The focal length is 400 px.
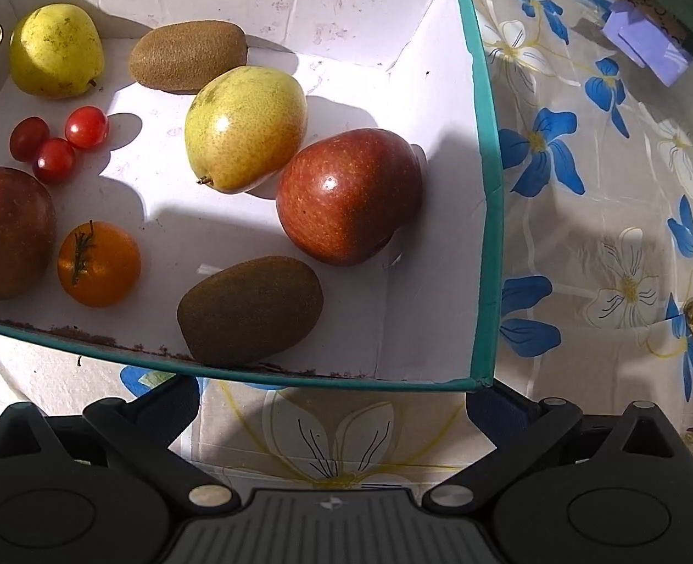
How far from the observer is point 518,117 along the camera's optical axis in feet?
0.91

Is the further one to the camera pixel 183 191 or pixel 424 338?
pixel 183 191

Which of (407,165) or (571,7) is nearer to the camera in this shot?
(407,165)

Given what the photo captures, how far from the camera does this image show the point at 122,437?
68 millimetres

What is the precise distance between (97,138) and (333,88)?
148 mm

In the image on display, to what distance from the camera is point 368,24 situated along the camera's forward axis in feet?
0.70

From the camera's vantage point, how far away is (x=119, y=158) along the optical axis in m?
0.20

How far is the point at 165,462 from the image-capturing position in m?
0.06

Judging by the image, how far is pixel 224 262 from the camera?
0.20 metres

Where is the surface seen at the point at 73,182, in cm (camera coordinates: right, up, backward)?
(-15.6, 5.7, -19.2)

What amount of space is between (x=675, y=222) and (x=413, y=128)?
12.25 inches

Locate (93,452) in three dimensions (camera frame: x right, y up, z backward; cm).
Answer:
(-5.5, -3.7, -7.1)

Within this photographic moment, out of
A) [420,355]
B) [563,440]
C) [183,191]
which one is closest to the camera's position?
[563,440]

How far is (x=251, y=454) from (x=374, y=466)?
0.06 meters

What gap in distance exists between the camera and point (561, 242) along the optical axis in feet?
0.85

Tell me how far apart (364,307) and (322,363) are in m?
0.04

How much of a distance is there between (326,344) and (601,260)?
21.9 centimetres

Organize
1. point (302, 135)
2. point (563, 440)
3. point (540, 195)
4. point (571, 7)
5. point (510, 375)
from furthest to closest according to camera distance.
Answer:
point (571, 7)
point (540, 195)
point (510, 375)
point (302, 135)
point (563, 440)

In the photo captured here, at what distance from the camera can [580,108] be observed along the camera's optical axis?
297 mm

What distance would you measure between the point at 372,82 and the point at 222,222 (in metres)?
0.14

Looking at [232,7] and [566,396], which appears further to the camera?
[566,396]

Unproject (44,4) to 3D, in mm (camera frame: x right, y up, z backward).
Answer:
(-198, 184, -167)

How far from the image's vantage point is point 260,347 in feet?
0.57
